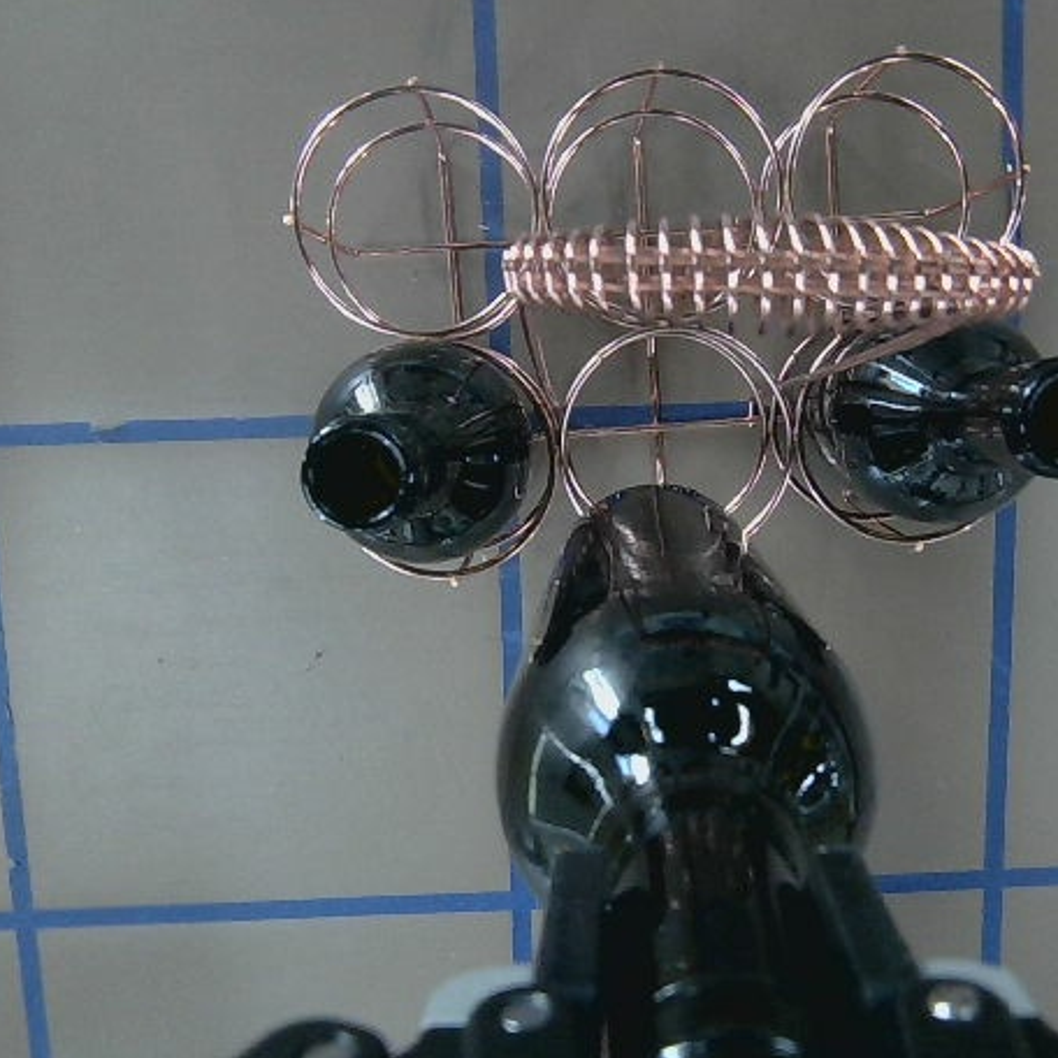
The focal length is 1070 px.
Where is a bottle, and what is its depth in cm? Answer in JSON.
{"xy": [418, 448], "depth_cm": 25.6}
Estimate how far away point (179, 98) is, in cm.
47.5
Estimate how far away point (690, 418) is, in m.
0.503
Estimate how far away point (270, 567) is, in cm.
50.7
